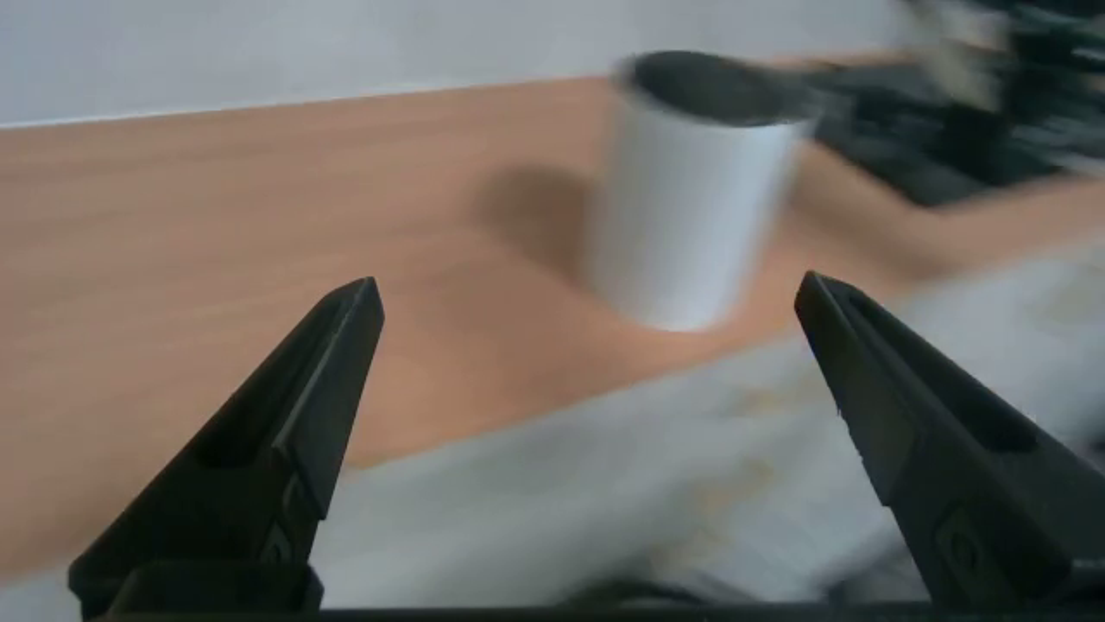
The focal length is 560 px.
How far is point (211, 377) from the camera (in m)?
0.422
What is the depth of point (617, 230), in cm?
48.0
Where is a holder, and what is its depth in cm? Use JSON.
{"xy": [691, 190], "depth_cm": 41.4}
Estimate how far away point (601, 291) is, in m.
0.532
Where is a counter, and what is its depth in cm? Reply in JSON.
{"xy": [259, 227], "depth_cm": 56.1}
